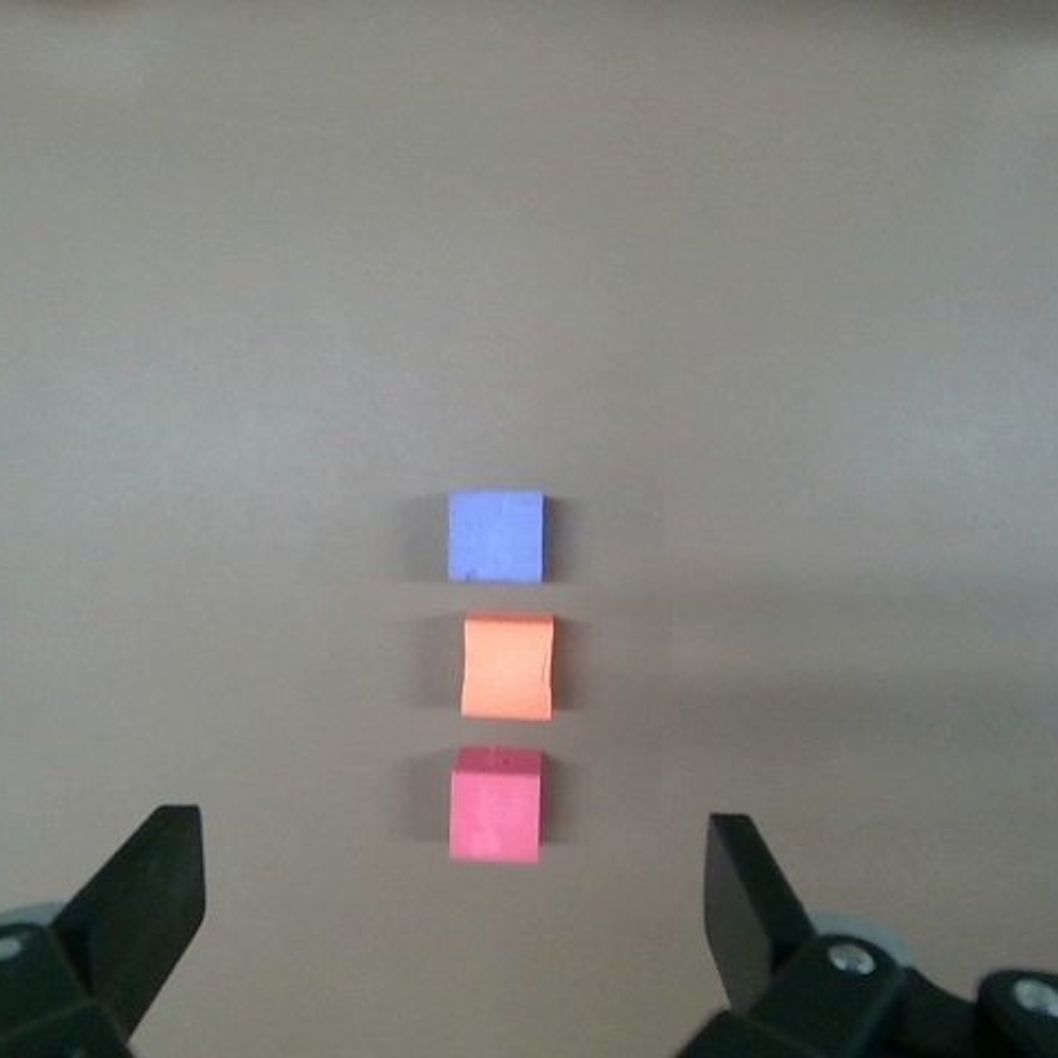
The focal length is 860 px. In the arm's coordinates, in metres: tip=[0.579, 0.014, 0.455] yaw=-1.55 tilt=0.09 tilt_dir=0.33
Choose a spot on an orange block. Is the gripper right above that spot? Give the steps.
Orange block: at (505, 644)
Going straight down, the gripper lands at: (513, 631)
Error right in the image ≈ -0.005 m
Error up in the image ≈ -0.009 m
Image right, in the arm's axes = (cos(yaw), sin(yaw)) = (cos(-1.55), sin(-1.55)) = (0.021, -1.000)
Image up, in the arm's axes = (-sin(yaw), cos(yaw)) = (1.000, 0.021)
Move = error right · image right + error up · image up = -0.005 · (0.021, -1.000) + (-0.009) · (1.000, 0.021) = (-0.009, 0.005) m
Target = tip + move = (0.579, 0.014) + (-0.009, 0.005) = (0.570, 0.019) m
Length of the move = √((-0.009)² + 0.005²) = 0.010 m
Lined up (within 0.02 m)? 0.010 < 0.02, so yes
